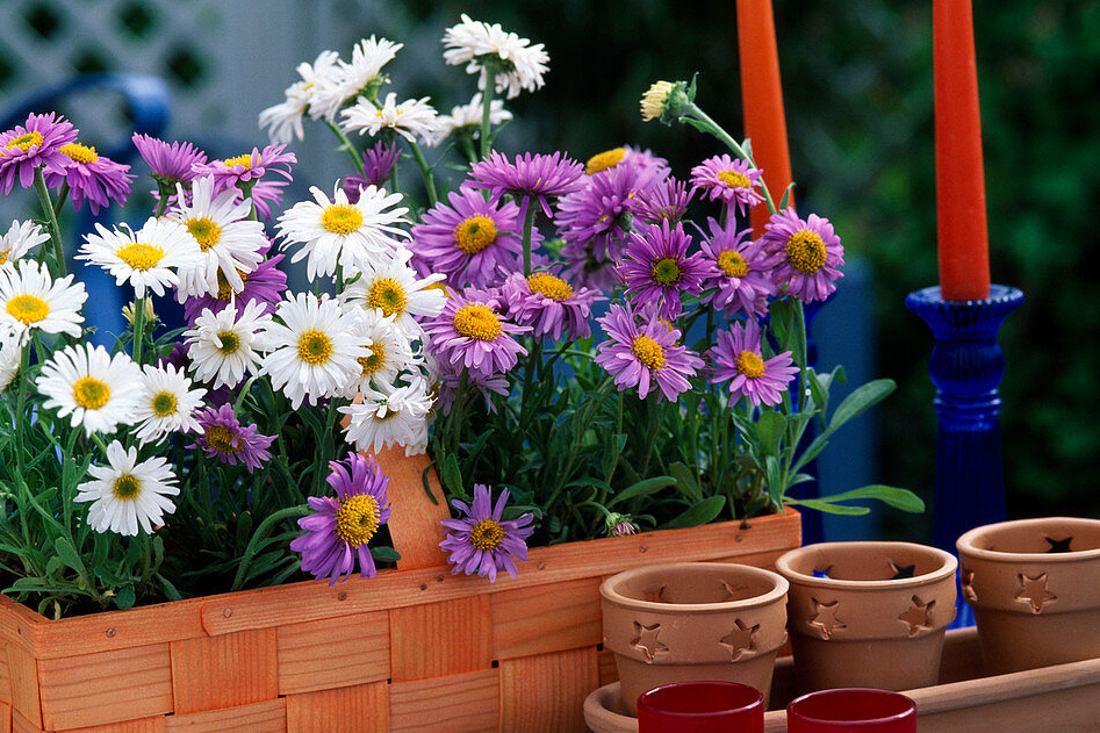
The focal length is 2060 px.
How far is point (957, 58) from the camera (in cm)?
85.8
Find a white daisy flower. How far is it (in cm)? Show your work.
Pixel: (343, 229)
Edge pixels: (280, 244), (407, 217)
Span in pixels = √((407 − 280)² + (244 − 217)²) = 130 px
Actual span ≈ 4.6 cm
Depth = focal length × actual span ÷ span in pixels = 2060 × 4.6 ÷ 130 = 72.9 cm
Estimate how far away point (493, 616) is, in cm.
76.7
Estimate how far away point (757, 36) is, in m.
0.868
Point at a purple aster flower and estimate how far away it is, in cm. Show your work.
Pixel: (344, 520)
Edge pixels: (321, 579), (371, 457)
Span in pixels = √((371 − 321)² + (579 − 457)²) = 132 px
Actual span ≈ 4.5 cm
Depth = focal length × actual span ÷ span in pixels = 2060 × 4.5 ÷ 132 = 70.2 cm
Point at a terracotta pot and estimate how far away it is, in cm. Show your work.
Pixel: (692, 625)
Edge pixels: (603, 632), (784, 618)
Span in pixels = √((784 − 603)² + (632 − 618)²) = 182 px
Actual span ≈ 6.4 cm
Depth = focal length × actual span ÷ span in pixels = 2060 × 6.4 ÷ 182 = 72.4 cm
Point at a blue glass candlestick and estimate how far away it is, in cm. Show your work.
Pixel: (967, 411)
Edge pixels: (967, 302), (967, 624)
Span in pixels = 624 − 302 = 322 px
Actual span ≈ 13.6 cm
Depth = focal length × actual span ÷ span in pixels = 2060 × 13.6 ÷ 322 = 87.0 cm
